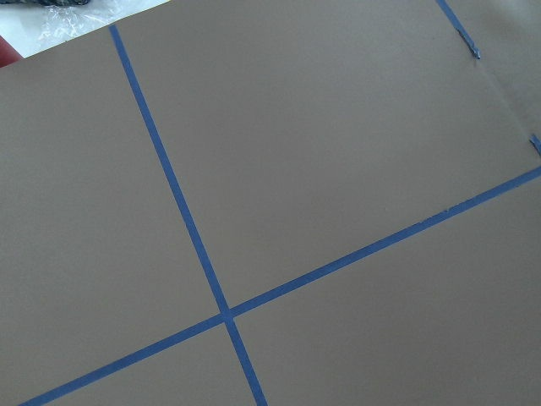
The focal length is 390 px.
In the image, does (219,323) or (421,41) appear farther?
(421,41)

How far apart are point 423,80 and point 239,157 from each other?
0.794ft

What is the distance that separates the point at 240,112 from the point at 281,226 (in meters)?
0.148

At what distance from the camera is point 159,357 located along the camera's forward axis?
40.6 centimetres

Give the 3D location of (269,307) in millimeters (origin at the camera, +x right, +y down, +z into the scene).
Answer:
(-2, 108, 415)

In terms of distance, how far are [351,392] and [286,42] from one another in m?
0.410

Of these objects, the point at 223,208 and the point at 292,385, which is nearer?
the point at 292,385

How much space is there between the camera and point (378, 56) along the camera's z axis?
0.486 meters

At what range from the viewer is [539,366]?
39.5 centimetres

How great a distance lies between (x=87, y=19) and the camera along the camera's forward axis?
0.657m

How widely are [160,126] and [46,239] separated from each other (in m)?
0.182

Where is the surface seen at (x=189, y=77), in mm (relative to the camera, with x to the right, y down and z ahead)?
(-100, -158, 487)

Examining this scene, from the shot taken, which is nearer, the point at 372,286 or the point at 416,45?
the point at 372,286

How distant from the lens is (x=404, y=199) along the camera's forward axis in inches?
17.34

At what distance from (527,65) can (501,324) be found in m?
0.311

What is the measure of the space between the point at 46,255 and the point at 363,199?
35.9cm

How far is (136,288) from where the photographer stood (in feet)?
1.392

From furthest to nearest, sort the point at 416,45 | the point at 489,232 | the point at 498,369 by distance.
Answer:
the point at 416,45 → the point at 489,232 → the point at 498,369

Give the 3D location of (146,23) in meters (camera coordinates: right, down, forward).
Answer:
(-0.161, -0.236, 0.509)

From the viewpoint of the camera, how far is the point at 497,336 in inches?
15.85

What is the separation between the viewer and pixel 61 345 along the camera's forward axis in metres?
0.412

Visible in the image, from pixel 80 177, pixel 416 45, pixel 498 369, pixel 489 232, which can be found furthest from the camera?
pixel 416 45

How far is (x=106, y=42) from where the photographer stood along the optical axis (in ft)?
1.651
